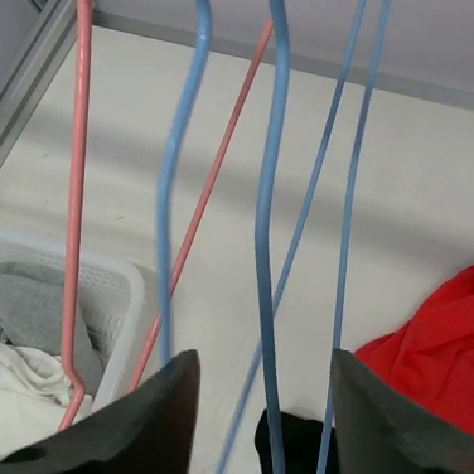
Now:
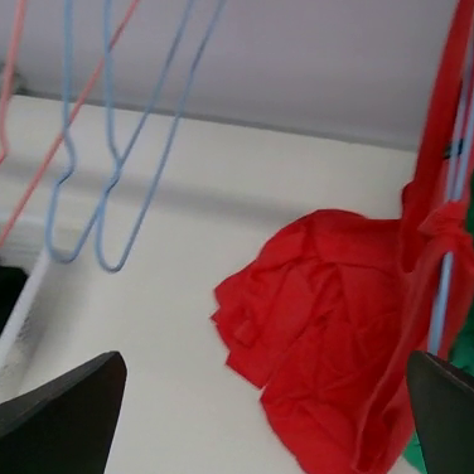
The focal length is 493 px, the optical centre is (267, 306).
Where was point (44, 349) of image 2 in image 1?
hidden
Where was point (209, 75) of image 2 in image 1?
[355, 15]
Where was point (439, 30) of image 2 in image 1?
out of view
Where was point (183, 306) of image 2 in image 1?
[303, 379]
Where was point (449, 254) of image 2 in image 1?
out of view
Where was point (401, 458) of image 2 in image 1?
out of view
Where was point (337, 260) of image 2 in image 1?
out of view
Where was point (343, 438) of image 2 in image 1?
out of view
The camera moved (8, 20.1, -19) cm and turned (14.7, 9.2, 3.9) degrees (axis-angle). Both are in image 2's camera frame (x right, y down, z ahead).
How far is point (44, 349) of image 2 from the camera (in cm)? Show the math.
In image 1: hidden, so can't triangulate
Depth by eye ≈ 65.1 cm
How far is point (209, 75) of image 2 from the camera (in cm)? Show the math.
In image 1: (355, 15)
Lens distortion: small
Without the rotation = (355, 15) rotated by (-14.7, -9.2, -3.9) degrees = (256, 166)
Parallax in y = 166 - 75 = 91 px
Pixels from centre = 166 - 306 = -140 px
Depth = (focal length · move down - pixels from centre · move ahead) / parallax = (493 · 20.1 - (-140) · (-19)) / 91 = (9909.3 - 2660) / 91 = 7249.3 / 91 = 79.7 cm
